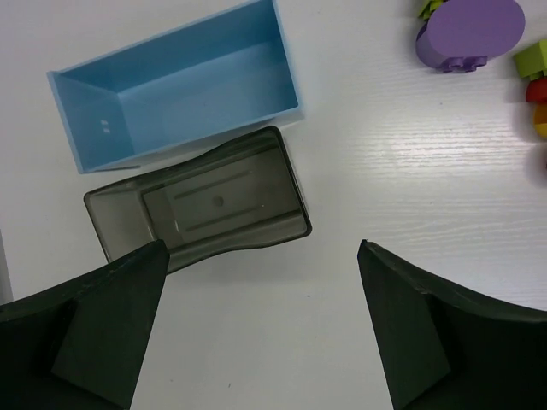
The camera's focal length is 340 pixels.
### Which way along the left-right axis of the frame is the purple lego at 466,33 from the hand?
right

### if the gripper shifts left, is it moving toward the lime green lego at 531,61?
no

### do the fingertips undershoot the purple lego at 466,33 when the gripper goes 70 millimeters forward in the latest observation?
yes

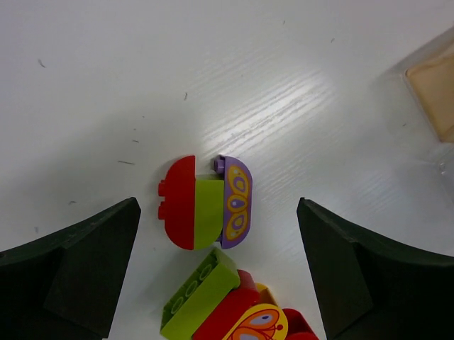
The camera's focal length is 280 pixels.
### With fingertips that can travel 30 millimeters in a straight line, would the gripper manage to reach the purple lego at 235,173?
no

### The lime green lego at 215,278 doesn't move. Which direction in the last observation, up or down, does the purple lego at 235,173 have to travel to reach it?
down

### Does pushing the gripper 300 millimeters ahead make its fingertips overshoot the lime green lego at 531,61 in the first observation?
yes

